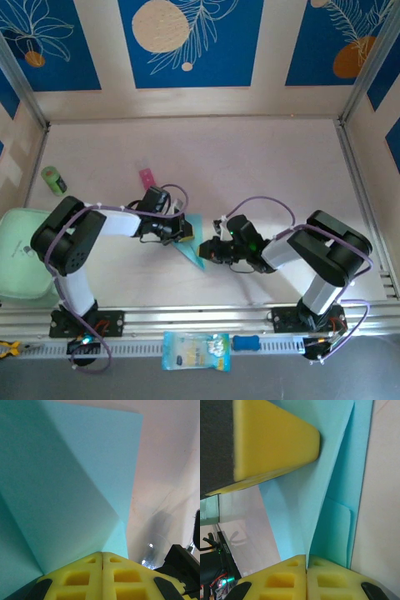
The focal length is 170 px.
**Question:** What distance separates the paper at (309,493) from the camera? Measure in cm. Tell me briefly.
**Answer:** Around 9.7cm.

**Question:** Tell me whether the paper at (309,493) is above or below the gripper axis in the wrist view, and how far. Measure in cm. Tell me briefly.
**Answer:** Estimate: 3.3cm up.

